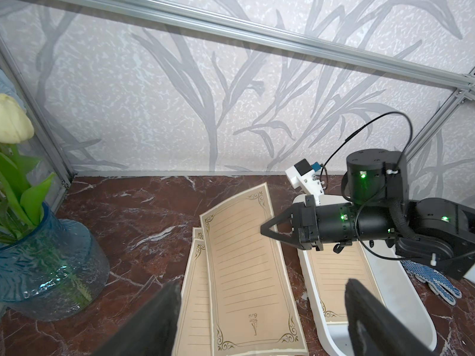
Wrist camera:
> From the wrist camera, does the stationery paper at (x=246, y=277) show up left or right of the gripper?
Left
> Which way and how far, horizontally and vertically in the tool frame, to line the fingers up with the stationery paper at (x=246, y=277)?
Left by 2.8 centimeters and down by 22.8 centimeters
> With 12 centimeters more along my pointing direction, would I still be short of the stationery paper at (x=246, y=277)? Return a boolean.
True
